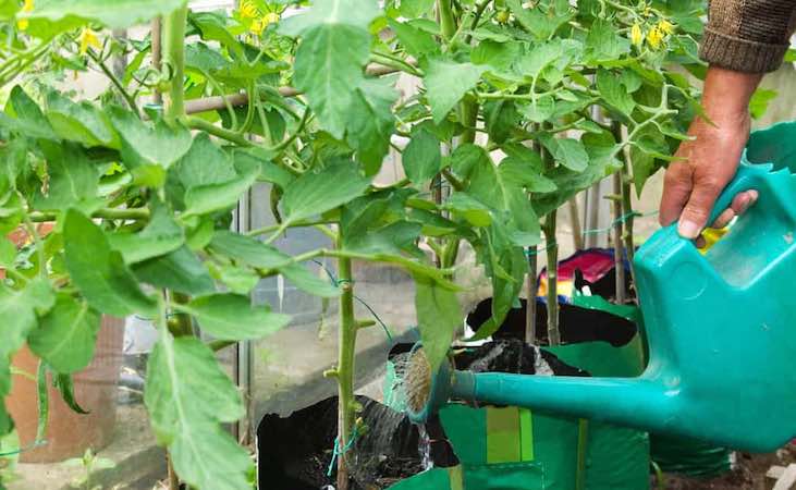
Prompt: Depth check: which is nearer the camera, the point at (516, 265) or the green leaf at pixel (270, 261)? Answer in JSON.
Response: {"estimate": "green leaf at pixel (270, 261)"}

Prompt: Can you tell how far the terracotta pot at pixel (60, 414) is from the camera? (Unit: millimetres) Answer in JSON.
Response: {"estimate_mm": 2375}

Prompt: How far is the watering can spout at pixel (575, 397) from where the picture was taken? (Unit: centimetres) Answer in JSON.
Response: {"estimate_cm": 166.2}

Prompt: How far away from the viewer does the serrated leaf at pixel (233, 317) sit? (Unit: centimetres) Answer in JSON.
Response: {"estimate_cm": 110.1}

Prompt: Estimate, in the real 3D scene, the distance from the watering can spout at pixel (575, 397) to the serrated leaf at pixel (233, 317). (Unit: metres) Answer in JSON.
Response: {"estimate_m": 0.671}

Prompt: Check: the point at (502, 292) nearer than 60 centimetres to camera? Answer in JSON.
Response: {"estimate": false}

